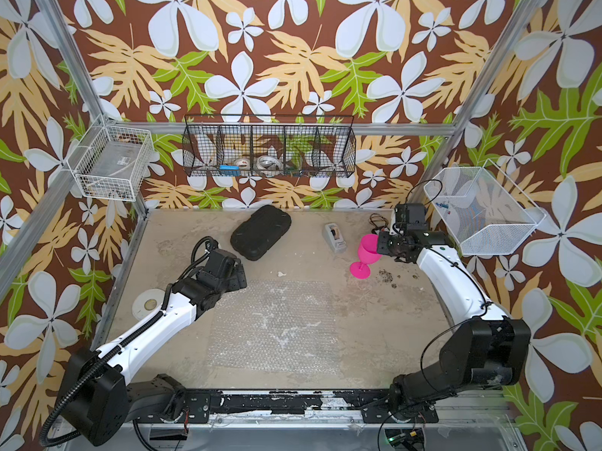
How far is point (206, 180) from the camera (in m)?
1.16
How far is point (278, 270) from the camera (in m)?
1.04
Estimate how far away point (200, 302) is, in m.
0.57
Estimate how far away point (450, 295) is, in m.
0.51
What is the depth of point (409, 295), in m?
0.98
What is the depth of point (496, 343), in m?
0.48
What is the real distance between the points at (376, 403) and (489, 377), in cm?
39.0
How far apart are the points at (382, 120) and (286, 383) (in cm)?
89.9
